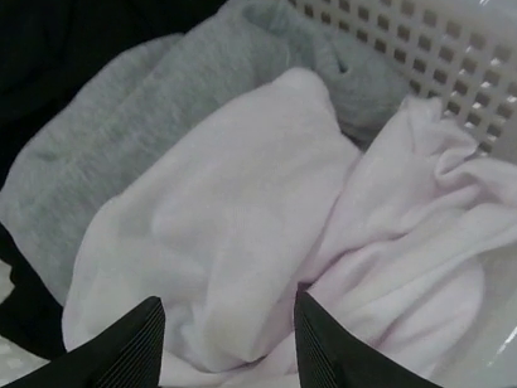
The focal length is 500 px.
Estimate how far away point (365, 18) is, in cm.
22.4
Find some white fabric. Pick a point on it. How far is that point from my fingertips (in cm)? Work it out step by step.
Where the fingertips would meet: pixel (227, 306), depth ≈ 14.9 cm
White fabric: pixel (262, 203), depth ≈ 18.3 cm
Ahead = object depth − fingertip depth = 18.3 − 14.9 = 3.4 cm
Right of the fingertips ≈ 1.2 cm
Down from the fingertips ≈ -3.4 cm
Straight-line distance = √(ahead² + right² + down²) = √(3.4² + 1.2² + (-3.4)²) = 5.0 cm
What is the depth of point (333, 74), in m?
0.209
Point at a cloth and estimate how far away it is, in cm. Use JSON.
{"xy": [168, 83], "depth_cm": 22.9}
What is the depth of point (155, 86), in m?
0.232
